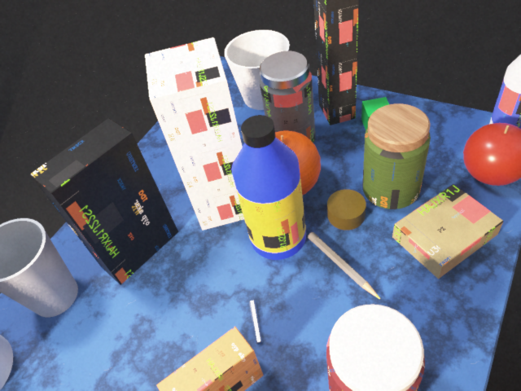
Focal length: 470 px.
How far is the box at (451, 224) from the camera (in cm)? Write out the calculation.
True size ~ 9.3 cm
Edges: (411, 254), (479, 204)
Size in pixels = sqrt((479 - 411)**2 + (254 - 204)**2) = 84 px
Depth = focal length * true size / size in pixels = 470 * 9.3 / 84 = 52.0 cm
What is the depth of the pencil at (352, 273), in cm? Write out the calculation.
True size ~ 10.6 cm
Edges: (309, 233), (379, 298)
Size in pixels = sqrt((379 - 309)**2 + (298 - 233)**2) = 96 px
Depth = focal length * true size / size in pixels = 470 * 10.6 / 96 = 51.9 cm
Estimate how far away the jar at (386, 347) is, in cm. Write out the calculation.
True size ~ 7.2 cm
Edges: (326, 347), (422, 347)
Size in pixels = 422 - 326 = 96 px
Depth = focal length * true size / size in pixels = 470 * 7.2 / 96 = 35.2 cm
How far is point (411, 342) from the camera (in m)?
0.359
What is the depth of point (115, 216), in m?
0.482
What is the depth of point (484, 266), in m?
0.492
